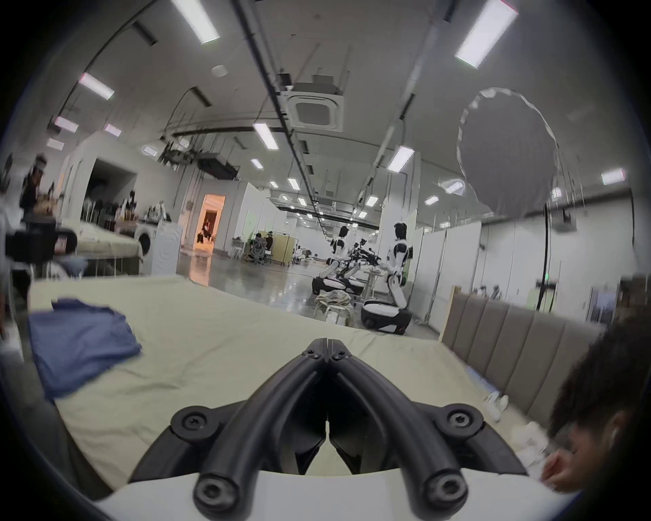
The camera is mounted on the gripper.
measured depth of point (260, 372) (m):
0.48
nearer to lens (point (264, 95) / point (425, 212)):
point (264, 95)
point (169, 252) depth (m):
2.30
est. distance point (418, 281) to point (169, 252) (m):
4.78
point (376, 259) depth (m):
2.49
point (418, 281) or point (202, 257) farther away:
point (202, 257)
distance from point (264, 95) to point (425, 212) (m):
9.05
